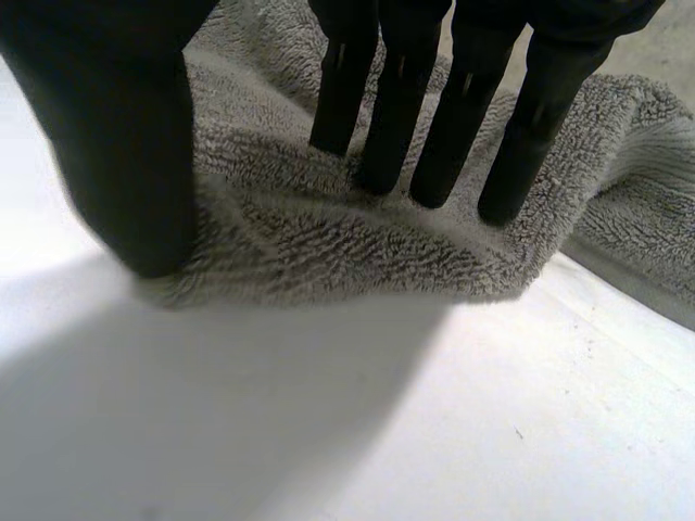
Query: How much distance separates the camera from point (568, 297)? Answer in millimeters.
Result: 195 mm
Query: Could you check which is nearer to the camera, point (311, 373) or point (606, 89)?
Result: point (311, 373)
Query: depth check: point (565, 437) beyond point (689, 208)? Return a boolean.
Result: false
